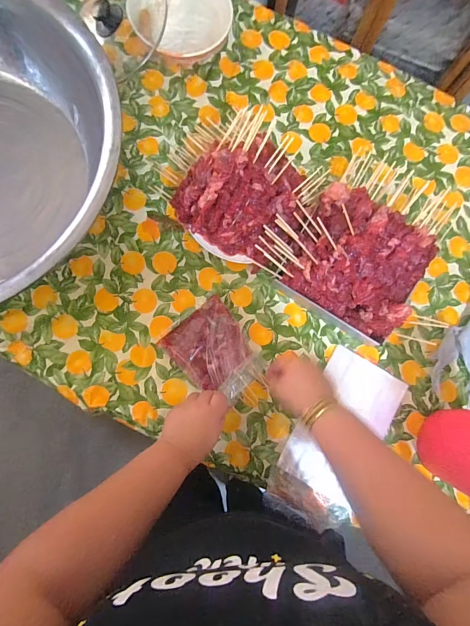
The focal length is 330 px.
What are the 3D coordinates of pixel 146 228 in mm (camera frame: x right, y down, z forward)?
(-176, -165, 647)

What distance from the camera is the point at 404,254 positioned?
0.604 m

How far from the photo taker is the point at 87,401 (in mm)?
580

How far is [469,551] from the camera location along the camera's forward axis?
1.027ft

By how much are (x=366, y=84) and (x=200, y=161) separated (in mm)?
461

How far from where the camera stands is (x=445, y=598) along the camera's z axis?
300 mm

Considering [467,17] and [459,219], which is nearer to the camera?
[459,219]

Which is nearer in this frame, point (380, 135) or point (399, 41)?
point (380, 135)

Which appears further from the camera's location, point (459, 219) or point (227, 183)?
point (459, 219)

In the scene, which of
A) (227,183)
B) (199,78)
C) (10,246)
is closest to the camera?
(227,183)

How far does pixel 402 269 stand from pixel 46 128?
733 millimetres

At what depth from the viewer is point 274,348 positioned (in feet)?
2.077

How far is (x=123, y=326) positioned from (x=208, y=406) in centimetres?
22.7

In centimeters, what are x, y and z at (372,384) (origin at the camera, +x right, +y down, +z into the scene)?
(26.3, 13.9, 63.4)

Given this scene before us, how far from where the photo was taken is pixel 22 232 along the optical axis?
63.5cm

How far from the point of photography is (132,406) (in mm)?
579

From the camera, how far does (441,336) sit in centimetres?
65.4

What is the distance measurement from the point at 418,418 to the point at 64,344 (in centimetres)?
67.8

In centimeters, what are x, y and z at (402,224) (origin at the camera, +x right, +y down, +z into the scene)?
(29.6, -15.6, 59.4)

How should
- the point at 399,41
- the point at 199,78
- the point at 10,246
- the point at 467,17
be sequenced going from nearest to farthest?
the point at 10,246, the point at 199,78, the point at 467,17, the point at 399,41

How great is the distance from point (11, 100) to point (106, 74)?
10.09 inches

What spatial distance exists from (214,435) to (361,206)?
463 mm

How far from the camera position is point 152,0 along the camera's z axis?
0.627m
